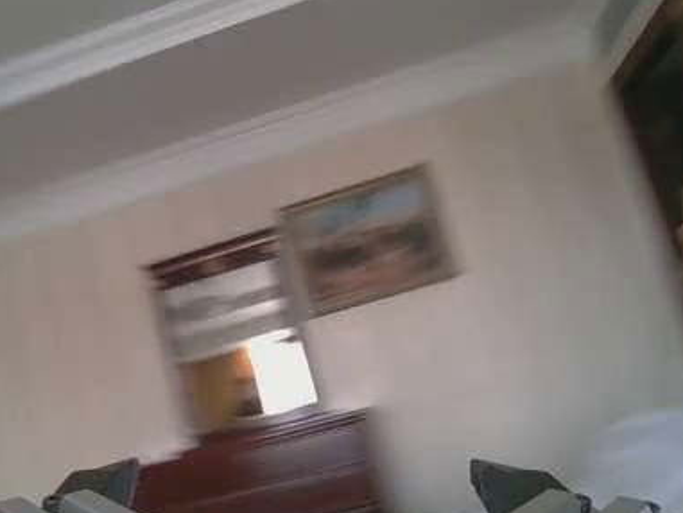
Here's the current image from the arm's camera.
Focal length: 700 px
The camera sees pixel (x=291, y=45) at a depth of 318.0 centimetres.
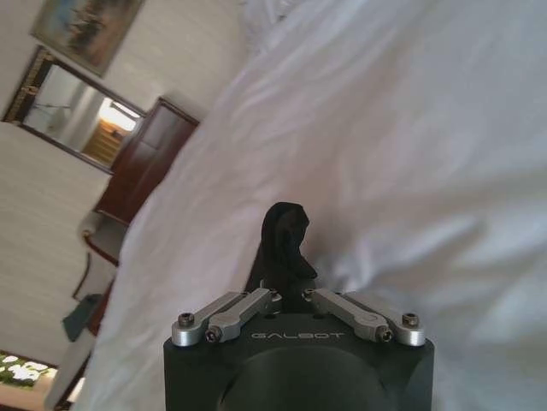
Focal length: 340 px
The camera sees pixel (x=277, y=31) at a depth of 94.4 centimetres.
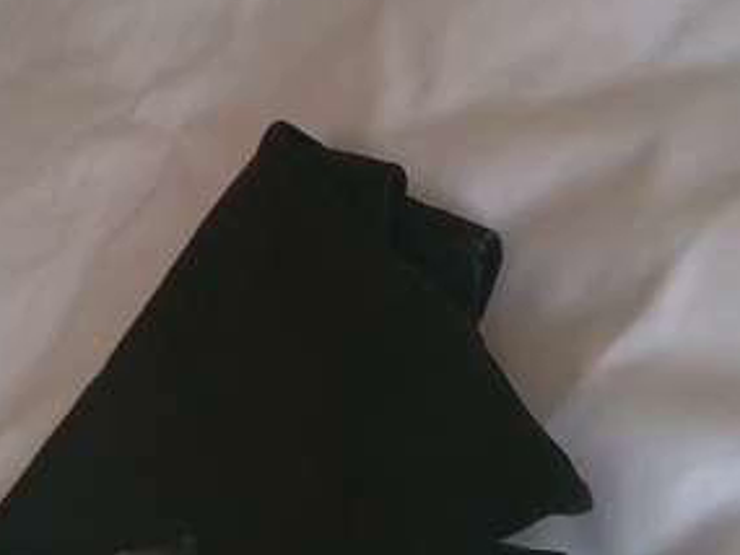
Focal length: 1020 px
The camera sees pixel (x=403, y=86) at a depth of 35.1 centimetres.
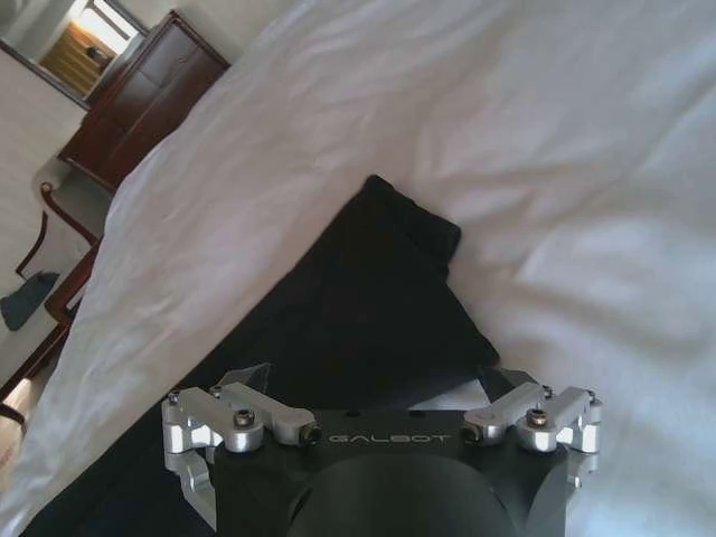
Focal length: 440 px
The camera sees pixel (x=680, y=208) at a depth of 20.0 centimetres.
